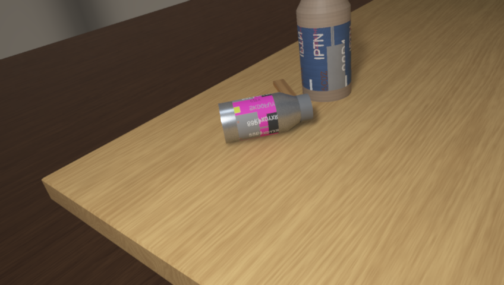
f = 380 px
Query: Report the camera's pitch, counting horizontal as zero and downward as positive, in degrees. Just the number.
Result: 30
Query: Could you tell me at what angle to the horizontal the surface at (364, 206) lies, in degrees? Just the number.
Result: 0
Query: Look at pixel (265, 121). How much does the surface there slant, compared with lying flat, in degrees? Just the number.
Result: 81
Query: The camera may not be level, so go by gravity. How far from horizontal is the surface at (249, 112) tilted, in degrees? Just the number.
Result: 48
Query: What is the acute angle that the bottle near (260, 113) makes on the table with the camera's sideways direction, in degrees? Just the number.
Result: 8
